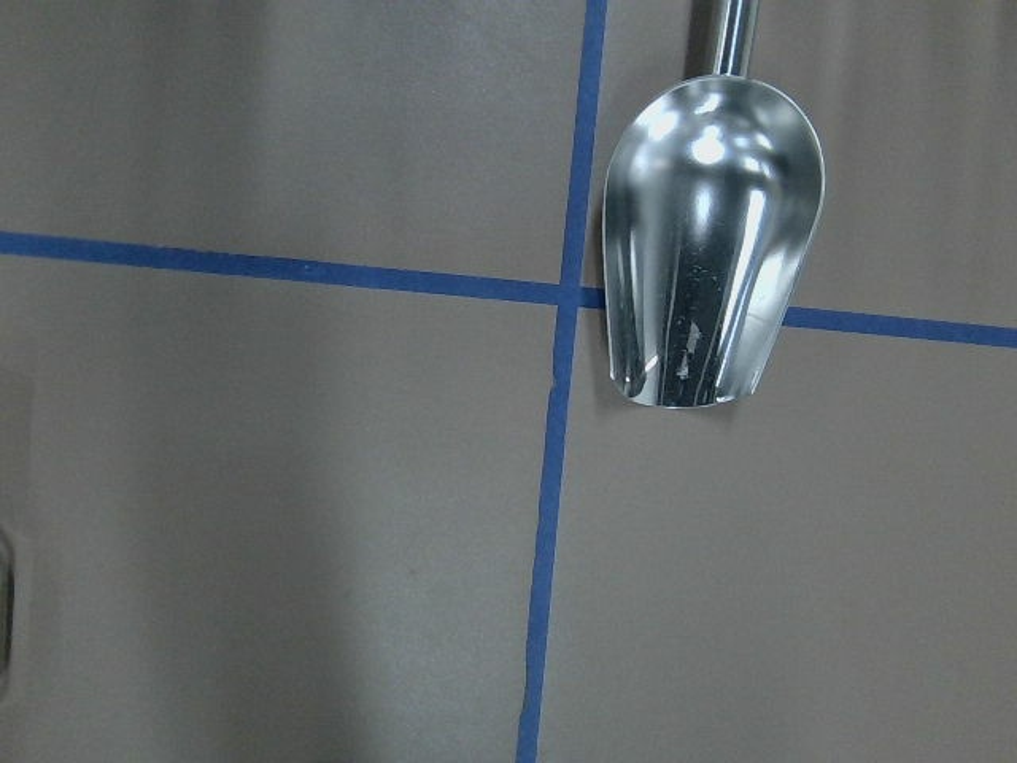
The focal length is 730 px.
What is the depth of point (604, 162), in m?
0.350
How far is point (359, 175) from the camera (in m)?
0.339
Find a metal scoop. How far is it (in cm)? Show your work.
Pixel: (707, 263)
Edge pixels: (603, 204), (822, 204)
Apparent span = 822 − 603 = 219 px
Physical span ≈ 9.5 cm
Distance = focal length × physical span / apparent span = 730 × 9.5 / 219 = 31.7 cm
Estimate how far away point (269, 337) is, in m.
0.339
